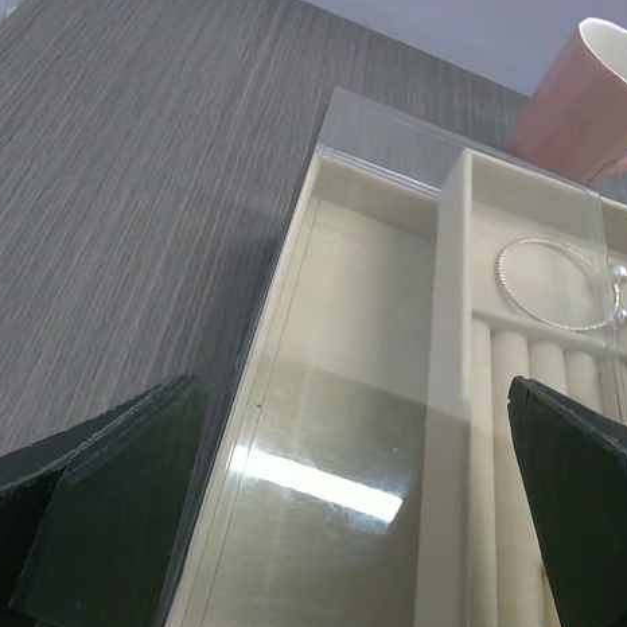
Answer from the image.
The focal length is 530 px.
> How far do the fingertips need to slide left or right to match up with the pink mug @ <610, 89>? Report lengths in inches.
right: 6.1 in
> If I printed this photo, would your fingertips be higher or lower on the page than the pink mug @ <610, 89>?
lower
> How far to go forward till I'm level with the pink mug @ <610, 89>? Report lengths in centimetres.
approximately 23.2 cm
